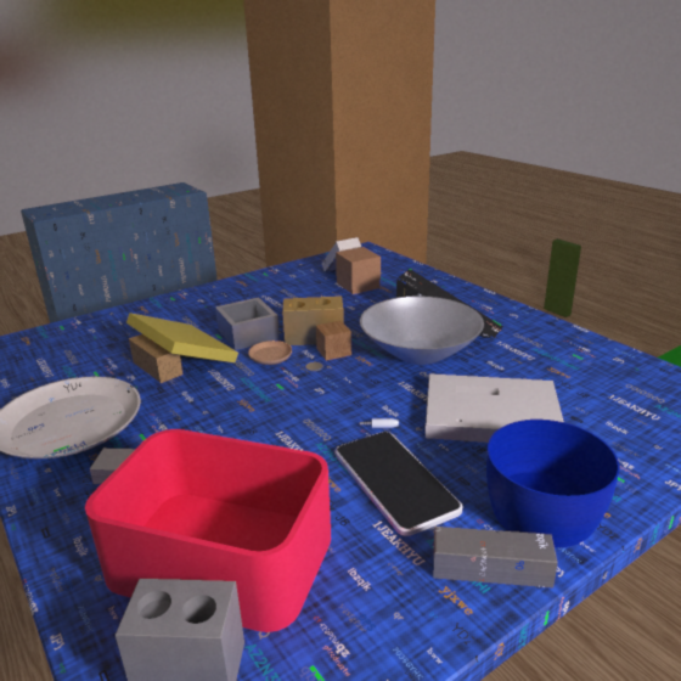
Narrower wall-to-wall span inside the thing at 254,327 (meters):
0.05
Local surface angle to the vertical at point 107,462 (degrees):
90
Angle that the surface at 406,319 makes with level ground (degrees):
43
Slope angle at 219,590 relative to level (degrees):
0
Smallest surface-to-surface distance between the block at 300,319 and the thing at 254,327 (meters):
0.01
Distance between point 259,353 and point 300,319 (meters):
0.07
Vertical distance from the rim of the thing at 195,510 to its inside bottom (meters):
0.07
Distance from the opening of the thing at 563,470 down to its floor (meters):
0.06
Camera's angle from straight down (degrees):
63
